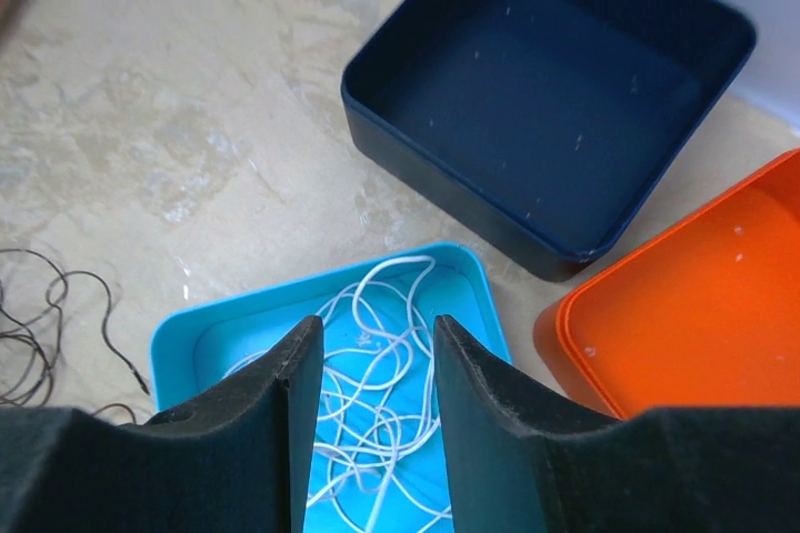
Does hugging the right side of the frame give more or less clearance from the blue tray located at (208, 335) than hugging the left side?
More.

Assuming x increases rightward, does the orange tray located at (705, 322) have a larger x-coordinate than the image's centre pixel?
Yes.

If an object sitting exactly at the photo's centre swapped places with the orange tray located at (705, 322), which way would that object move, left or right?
Right.

